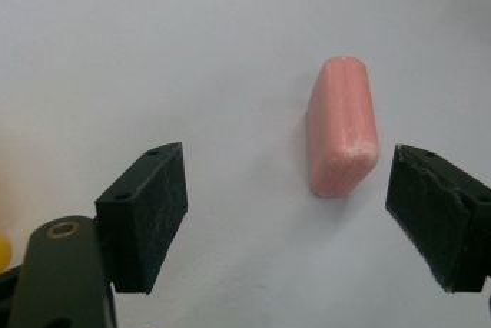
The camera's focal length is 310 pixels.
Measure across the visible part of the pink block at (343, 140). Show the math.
Physical span ≈ 8.7 cm
Endpoints: (343, 56), (343, 196)
Span in pixels = 196 - 56 = 140 px
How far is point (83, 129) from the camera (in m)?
0.211
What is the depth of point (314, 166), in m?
0.193
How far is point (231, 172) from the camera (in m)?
0.207
